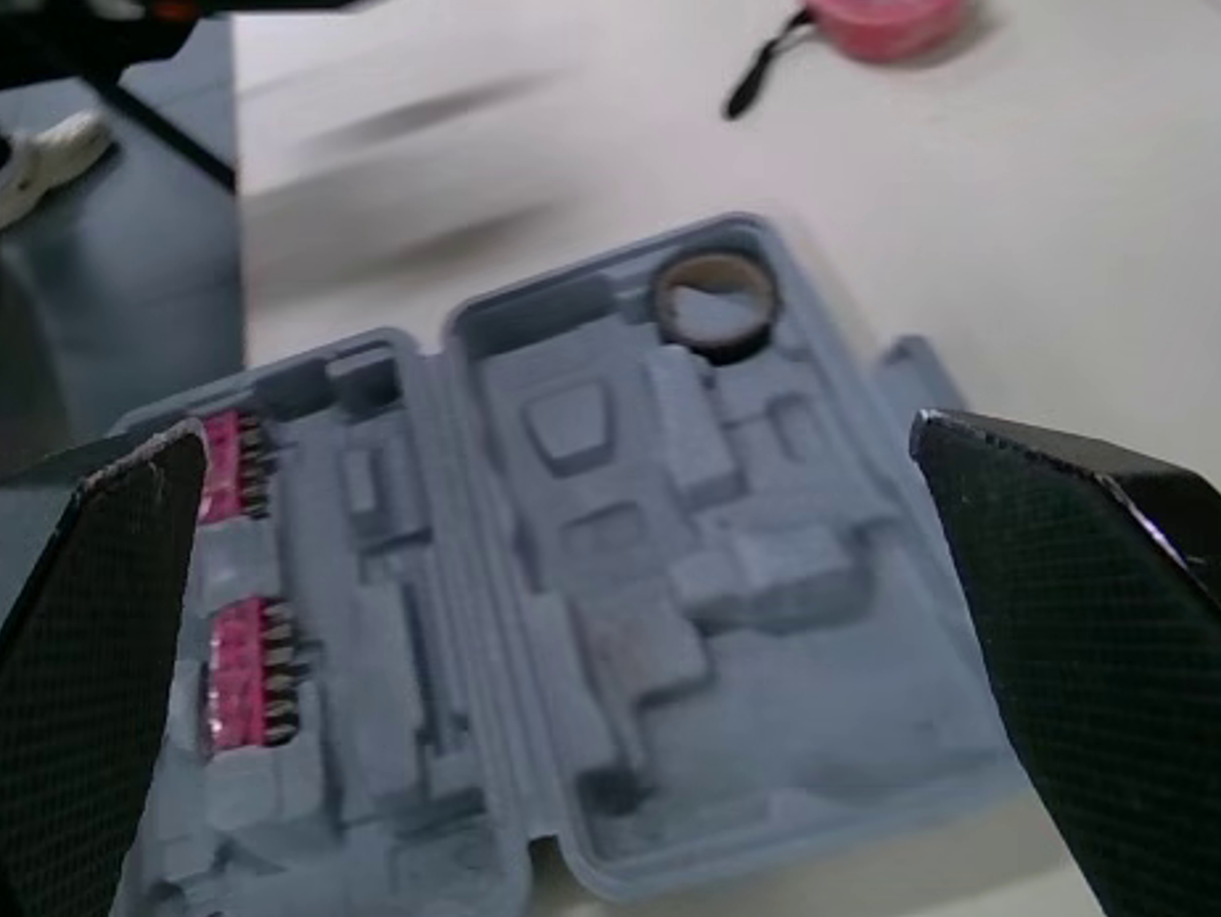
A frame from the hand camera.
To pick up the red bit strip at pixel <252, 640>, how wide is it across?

about 0.024 meters

